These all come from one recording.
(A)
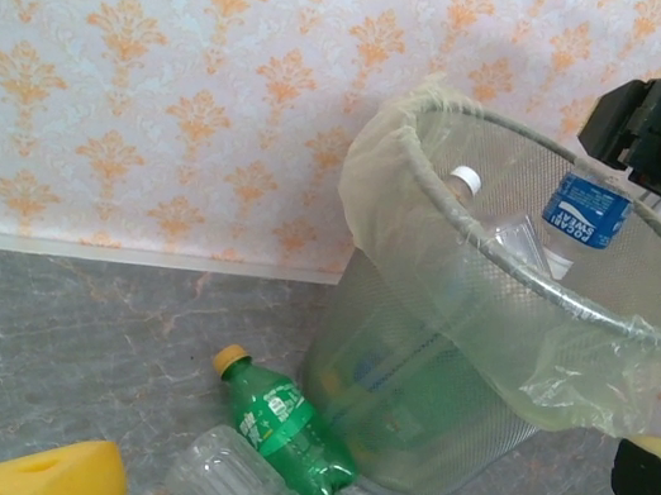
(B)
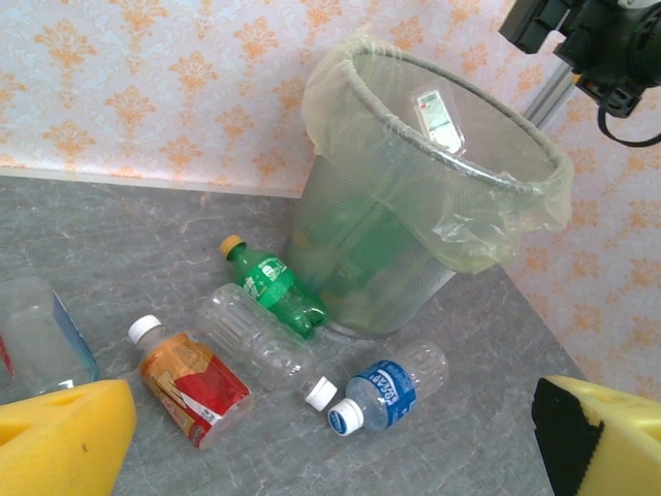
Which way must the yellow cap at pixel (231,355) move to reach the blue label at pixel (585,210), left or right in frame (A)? right
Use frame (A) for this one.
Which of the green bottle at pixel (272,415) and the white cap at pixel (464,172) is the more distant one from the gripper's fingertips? the white cap
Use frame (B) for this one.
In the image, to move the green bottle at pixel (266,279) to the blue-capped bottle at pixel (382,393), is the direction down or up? down
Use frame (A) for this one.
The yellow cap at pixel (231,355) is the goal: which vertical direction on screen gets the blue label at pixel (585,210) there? down
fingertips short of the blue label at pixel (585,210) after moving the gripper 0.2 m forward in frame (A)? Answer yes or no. yes
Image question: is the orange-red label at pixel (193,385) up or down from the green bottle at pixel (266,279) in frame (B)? down
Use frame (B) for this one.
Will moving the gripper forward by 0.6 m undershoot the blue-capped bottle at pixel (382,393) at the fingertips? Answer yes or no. no
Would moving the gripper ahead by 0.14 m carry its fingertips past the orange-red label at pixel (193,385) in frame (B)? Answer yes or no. no
